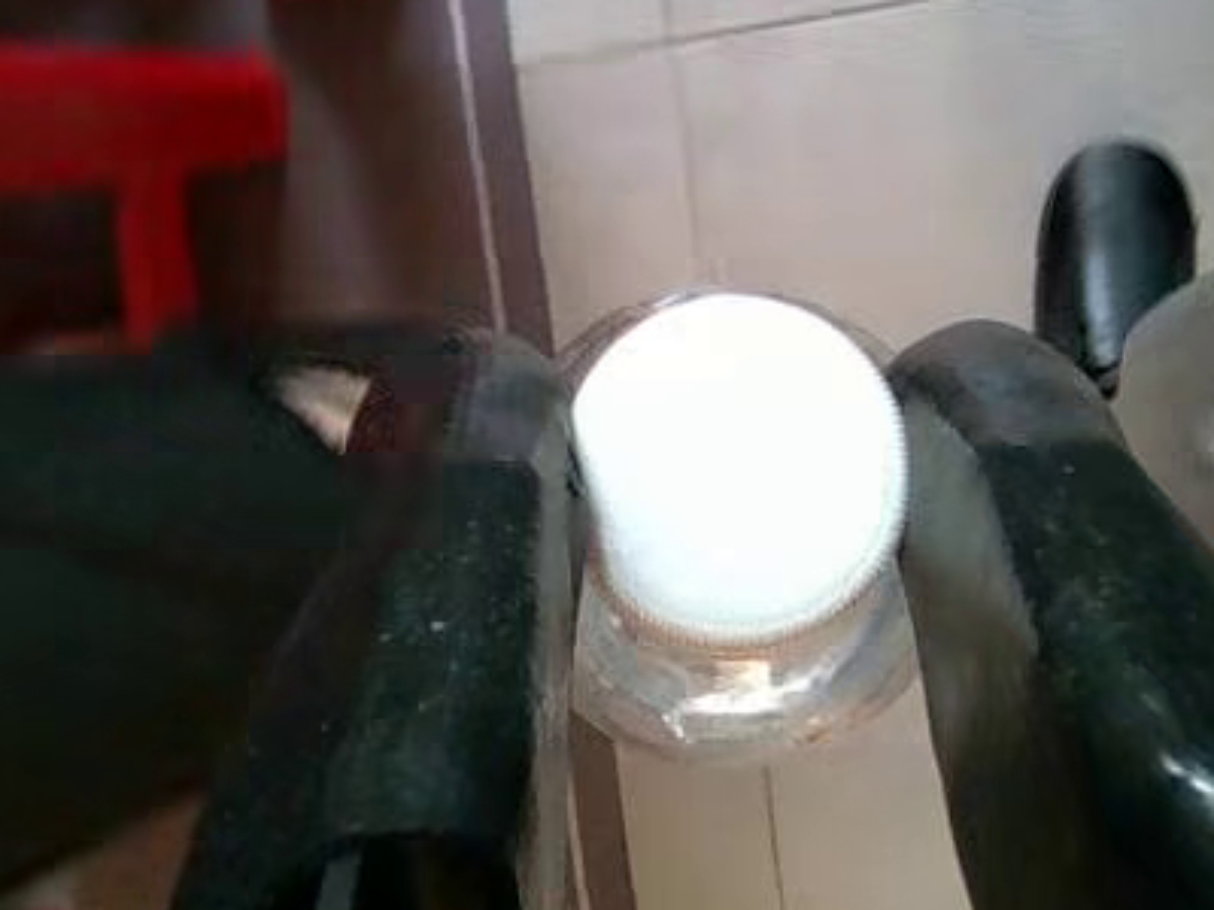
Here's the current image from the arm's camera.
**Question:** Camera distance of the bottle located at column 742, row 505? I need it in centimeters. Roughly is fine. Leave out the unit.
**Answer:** 9

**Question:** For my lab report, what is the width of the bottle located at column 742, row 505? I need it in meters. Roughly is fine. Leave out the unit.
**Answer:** 0.02

